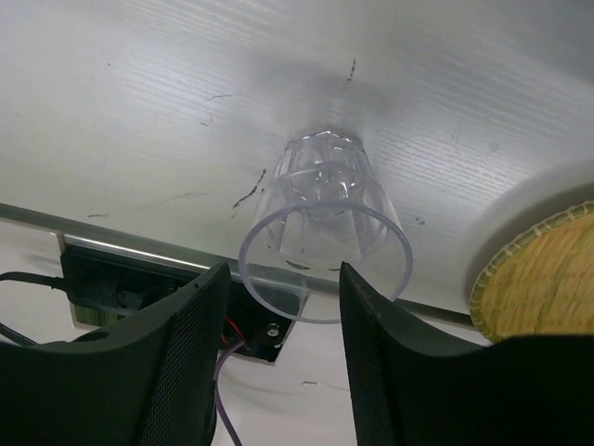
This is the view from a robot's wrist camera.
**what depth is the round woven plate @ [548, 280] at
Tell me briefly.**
About 0.289m from the camera.

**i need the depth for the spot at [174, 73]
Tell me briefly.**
Maybe 0.208m.

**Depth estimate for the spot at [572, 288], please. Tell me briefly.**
Approximately 0.294m.

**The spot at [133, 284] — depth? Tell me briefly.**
Somewhere near 0.313m.

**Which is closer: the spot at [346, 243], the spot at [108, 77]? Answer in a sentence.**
I'd say the spot at [108, 77].

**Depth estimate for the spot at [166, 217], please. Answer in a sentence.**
That's 0.276m.

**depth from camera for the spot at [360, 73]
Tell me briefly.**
Roughly 0.203m.

